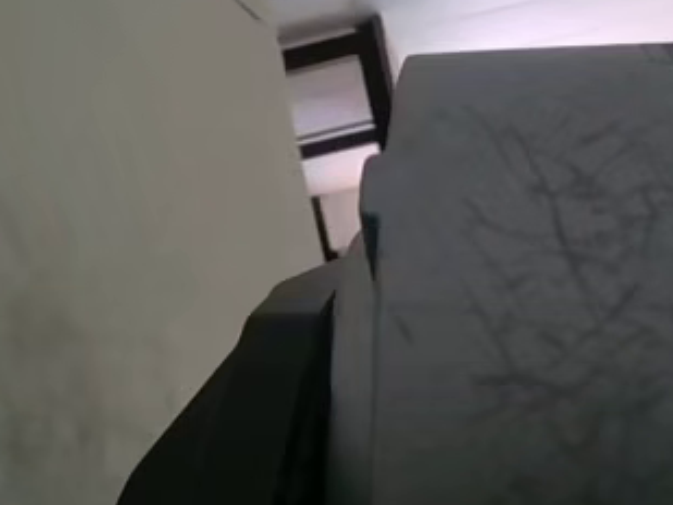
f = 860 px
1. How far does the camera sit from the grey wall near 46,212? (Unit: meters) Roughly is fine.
0.21 m
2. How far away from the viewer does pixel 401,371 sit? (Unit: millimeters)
62 mm
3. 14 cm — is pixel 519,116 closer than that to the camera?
yep
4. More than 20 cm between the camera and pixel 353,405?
nope
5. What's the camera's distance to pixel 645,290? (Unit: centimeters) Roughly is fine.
6 cm
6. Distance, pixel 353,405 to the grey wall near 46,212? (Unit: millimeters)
160 mm
